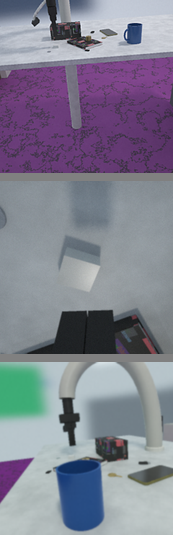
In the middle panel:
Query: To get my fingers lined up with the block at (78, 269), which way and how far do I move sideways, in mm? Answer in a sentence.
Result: The off-center distance of the block at (78, 269) from the gripper centerline is 11 millimetres to the left.
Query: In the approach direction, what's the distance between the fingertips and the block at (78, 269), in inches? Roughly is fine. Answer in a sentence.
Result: Projected onto the approach axis, the distance from the fingertips to the block at (78, 269) comes to 2 inches.
